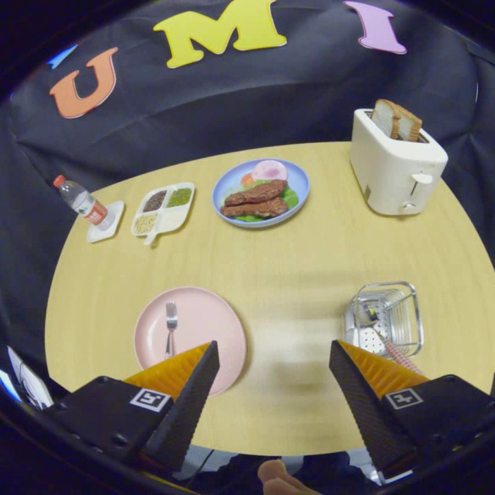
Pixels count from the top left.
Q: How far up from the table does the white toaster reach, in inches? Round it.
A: Its top is 7 inches up.
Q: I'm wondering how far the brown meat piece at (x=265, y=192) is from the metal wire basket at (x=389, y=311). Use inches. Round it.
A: Best guess: 13 inches.
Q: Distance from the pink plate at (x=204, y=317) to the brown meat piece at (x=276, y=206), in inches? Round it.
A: roughly 10 inches
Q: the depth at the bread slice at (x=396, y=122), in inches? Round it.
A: Roughly 11 inches from the viewpoint.
